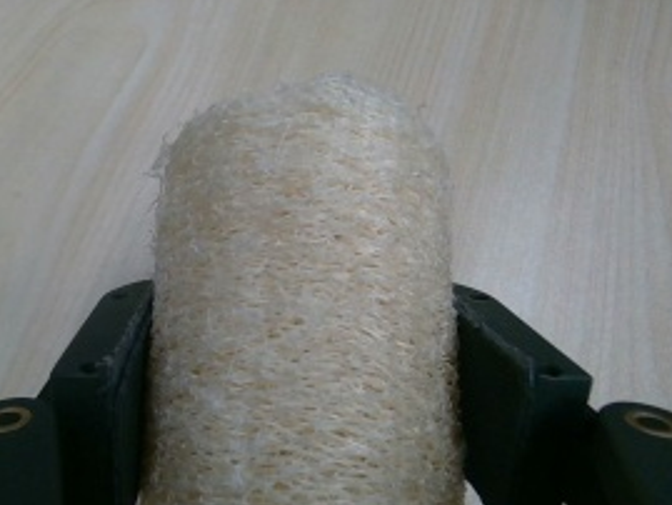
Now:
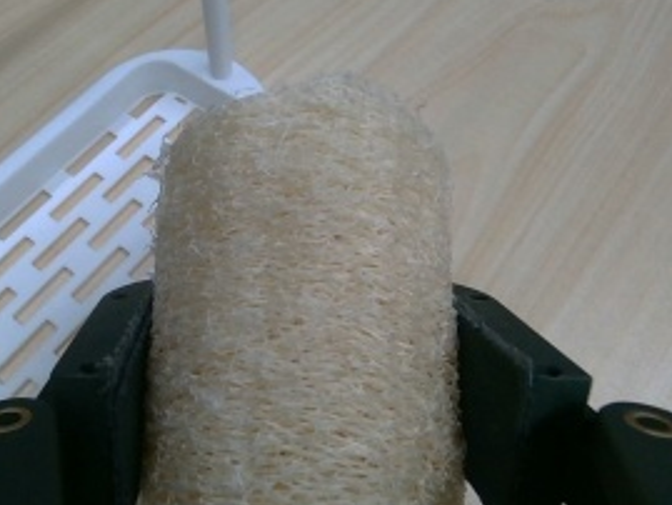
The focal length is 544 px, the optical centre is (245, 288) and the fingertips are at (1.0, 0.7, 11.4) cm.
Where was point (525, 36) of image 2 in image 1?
[80, 34]
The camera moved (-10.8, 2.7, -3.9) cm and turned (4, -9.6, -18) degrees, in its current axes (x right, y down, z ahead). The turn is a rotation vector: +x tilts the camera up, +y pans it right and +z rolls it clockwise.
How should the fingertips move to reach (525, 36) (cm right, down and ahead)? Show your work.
In image 1: (80, 34)
Lens distortion: small
Without the rotation = (80, 34) rotated by (-4, 9.6, 18) degrees = (253, 61)
Parallax in x = 253 - 525 = -272 px
Pixels from centre = 253 - 245 = 8 px
Depth = (focal length * move right - pixels from centre * move ahead) / parallax = (544 * (-10.8) - 8 * (-3.9)) / (-272) = (-5875.2 - (-31.2)) / (-272) = -5844 / (-272) = 21.5 cm
Right of the camera ~ 11.2 cm
Down from the camera ~ -10.1 cm
From the fingertips = (right, down, depth) - fingertips = (11.2, -10.1, 21.5) - (1.0, 0.7, 11.4) = (10.2, -10.8, 10.1) cm
If I closed now, would that point be between the fingertips? no
